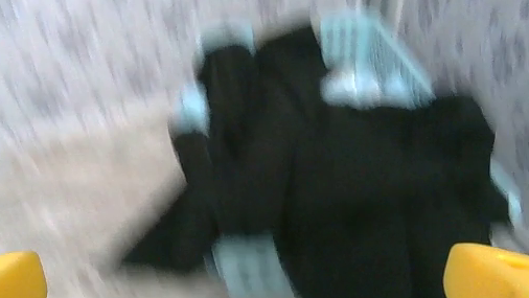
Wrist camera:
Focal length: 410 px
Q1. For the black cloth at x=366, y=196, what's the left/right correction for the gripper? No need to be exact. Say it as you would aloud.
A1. right by seven centimetres

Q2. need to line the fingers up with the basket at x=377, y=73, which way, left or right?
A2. right

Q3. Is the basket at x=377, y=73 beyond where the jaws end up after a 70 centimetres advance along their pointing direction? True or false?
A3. false

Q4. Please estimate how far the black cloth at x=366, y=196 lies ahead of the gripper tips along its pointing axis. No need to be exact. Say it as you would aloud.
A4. thirteen centimetres

